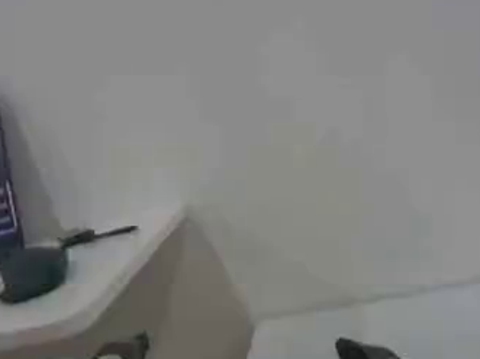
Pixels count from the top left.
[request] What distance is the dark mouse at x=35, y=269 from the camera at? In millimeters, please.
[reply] around 460 millimeters
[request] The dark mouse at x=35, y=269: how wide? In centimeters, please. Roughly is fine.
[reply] around 6 centimeters
